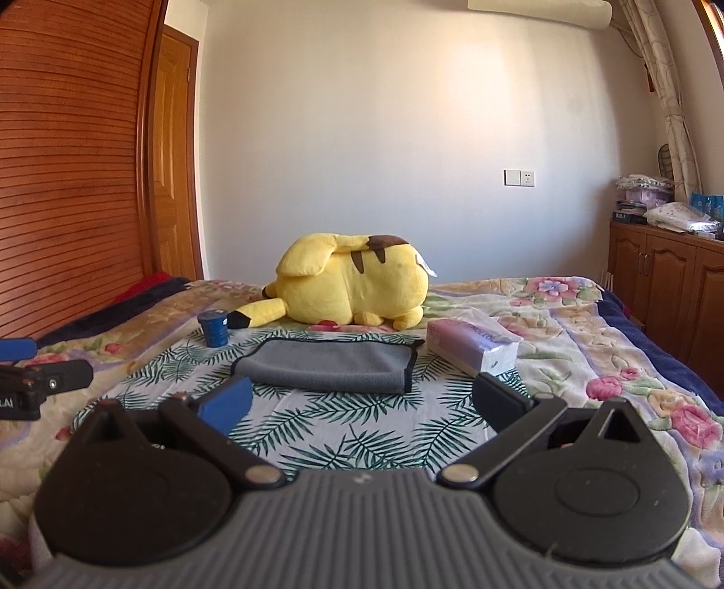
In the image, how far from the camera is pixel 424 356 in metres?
0.595

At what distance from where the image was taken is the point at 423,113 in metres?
1.569

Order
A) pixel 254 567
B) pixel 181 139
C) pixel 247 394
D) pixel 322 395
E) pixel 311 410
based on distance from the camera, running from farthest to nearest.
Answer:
1. pixel 181 139
2. pixel 322 395
3. pixel 311 410
4. pixel 247 394
5. pixel 254 567

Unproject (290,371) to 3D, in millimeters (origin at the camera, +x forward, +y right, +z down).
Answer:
(509, -116, 117)

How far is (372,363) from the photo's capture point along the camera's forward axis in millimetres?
547

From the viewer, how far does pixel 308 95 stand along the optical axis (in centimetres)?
163.8

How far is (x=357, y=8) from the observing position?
1426 mm

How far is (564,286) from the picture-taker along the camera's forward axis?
0.932 meters

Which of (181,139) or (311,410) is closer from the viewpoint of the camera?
(311,410)

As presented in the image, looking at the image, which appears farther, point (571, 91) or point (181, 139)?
point (181, 139)

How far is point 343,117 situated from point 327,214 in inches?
21.92

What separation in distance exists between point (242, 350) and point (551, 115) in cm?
185.3

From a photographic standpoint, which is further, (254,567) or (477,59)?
(477,59)

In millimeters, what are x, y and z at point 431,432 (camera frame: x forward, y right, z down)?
(384, 84, 167)

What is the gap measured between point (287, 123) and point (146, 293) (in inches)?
51.04

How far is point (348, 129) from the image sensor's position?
5.456 feet

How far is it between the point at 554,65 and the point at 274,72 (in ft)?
5.350

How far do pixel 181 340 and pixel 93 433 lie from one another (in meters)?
0.683

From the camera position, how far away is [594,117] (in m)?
1.355

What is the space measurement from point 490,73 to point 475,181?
0.647 metres

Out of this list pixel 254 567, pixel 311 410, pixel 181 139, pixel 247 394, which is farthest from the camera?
pixel 181 139

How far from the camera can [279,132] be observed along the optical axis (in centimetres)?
172.5

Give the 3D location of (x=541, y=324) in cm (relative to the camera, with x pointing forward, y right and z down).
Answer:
(74.5, 43.9, 6.6)
